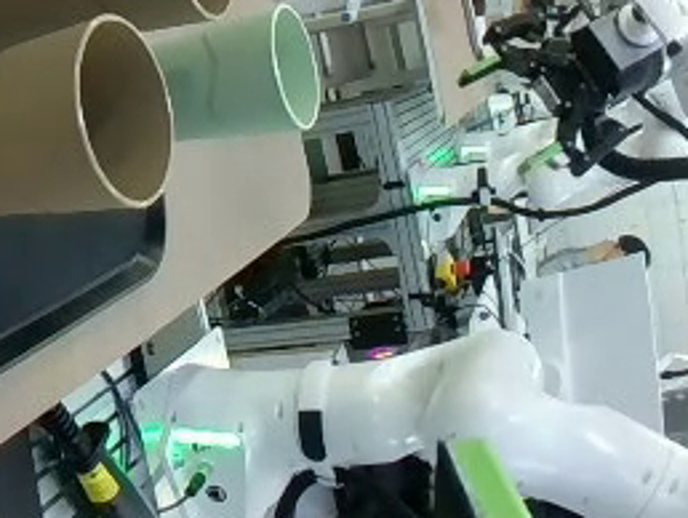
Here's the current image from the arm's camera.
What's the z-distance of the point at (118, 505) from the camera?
That's 87.3 cm.

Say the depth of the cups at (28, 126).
I'd say 38.4 cm.

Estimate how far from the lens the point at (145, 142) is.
Its depth is about 44.5 cm.

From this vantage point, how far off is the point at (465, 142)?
Its depth is about 279.3 cm.

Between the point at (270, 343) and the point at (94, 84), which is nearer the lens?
It's the point at (94, 84).

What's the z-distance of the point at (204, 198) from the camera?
Depth: 83.3 cm.

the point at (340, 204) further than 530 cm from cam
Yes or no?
no

